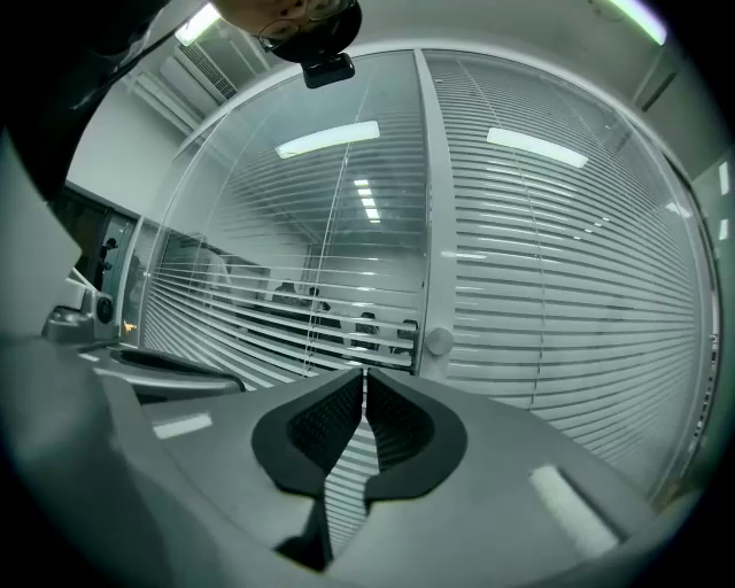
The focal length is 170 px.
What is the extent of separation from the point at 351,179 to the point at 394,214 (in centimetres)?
11.4

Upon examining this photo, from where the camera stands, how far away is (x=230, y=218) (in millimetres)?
356

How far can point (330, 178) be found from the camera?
300mm

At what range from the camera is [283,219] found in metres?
0.309

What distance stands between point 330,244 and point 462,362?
255 millimetres

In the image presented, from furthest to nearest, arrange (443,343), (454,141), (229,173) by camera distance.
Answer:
(229,173)
(454,141)
(443,343)

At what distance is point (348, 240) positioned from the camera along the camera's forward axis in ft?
0.883

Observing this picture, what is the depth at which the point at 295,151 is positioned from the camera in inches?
13.59

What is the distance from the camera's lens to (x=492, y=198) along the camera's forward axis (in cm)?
21.7

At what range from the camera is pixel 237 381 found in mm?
91

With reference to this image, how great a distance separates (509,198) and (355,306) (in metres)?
0.301

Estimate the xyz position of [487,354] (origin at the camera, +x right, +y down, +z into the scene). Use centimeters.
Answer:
(14.7, 8.0, 18.1)

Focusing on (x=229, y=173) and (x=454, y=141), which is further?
(x=229, y=173)

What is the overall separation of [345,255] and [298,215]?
0.448ft

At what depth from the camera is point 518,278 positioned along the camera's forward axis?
0.187 m

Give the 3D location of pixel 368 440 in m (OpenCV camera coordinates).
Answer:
(0.000, 0.210, 0.195)

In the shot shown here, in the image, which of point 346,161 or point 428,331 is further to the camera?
point 346,161
